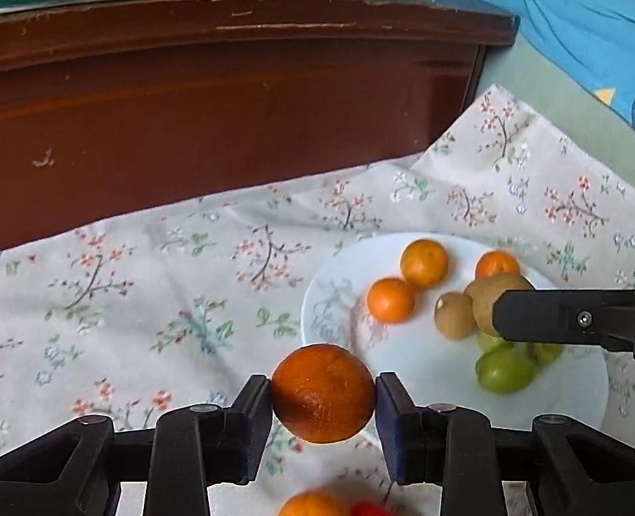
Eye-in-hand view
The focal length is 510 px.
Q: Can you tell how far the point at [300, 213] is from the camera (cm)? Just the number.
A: 40
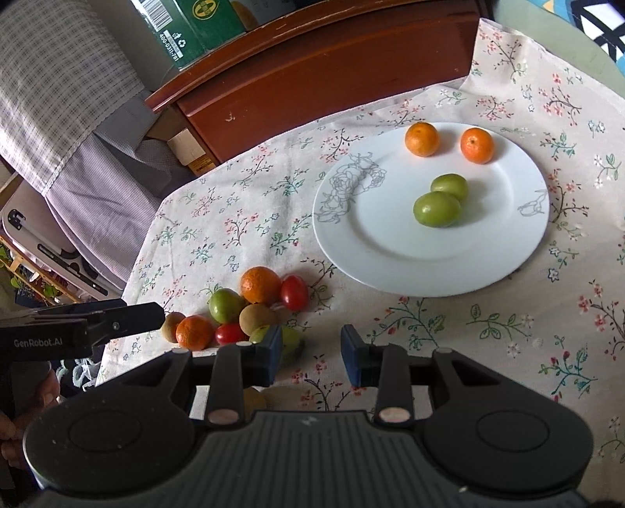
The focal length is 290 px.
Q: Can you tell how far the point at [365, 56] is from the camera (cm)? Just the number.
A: 29
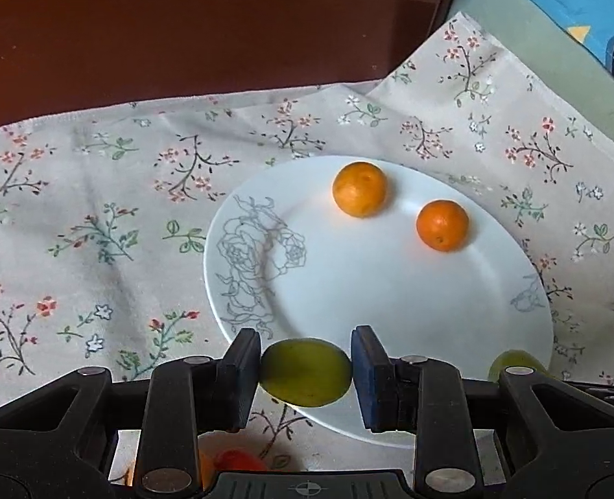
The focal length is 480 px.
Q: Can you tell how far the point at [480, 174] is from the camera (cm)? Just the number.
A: 37
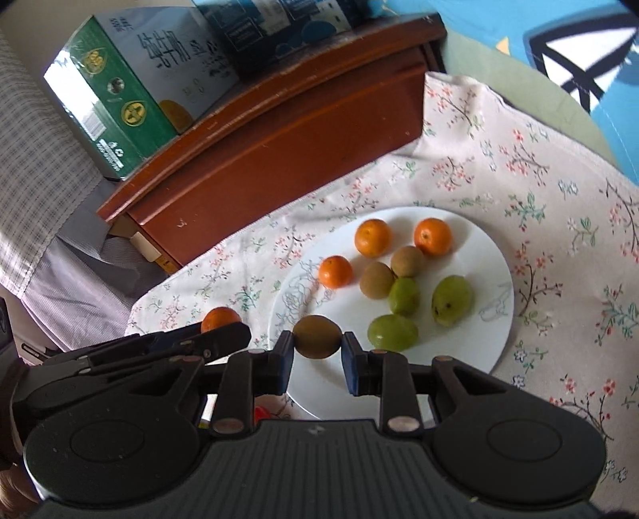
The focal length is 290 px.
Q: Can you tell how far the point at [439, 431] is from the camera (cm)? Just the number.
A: 5
